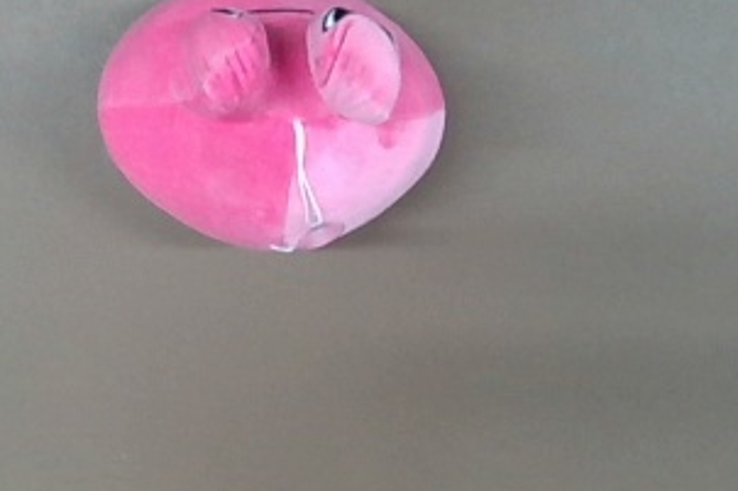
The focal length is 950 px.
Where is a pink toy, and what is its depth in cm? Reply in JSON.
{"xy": [267, 106], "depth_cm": 45.5}
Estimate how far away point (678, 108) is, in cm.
59.6
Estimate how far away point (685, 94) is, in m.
0.594
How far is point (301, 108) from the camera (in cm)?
45.4
